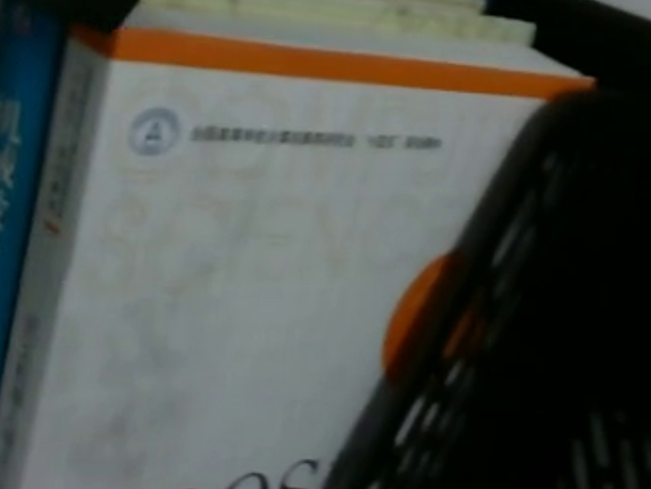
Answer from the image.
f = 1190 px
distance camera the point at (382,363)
38.4 cm.

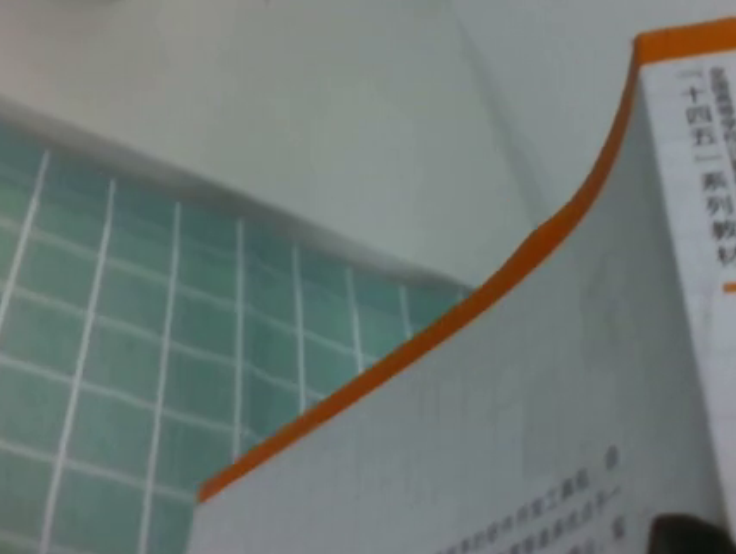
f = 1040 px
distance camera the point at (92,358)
48.0 cm.

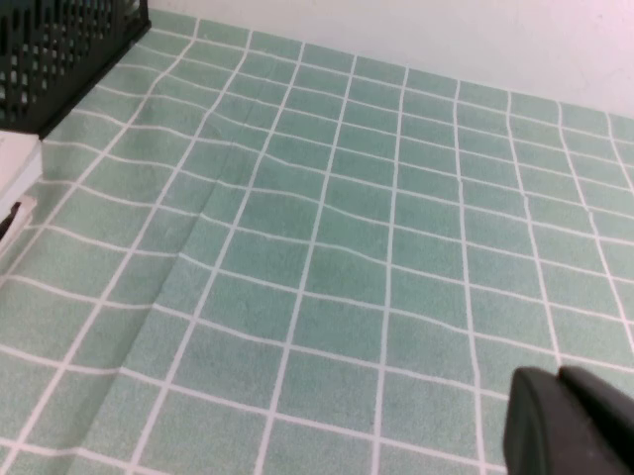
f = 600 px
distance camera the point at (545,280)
35.8 cm.

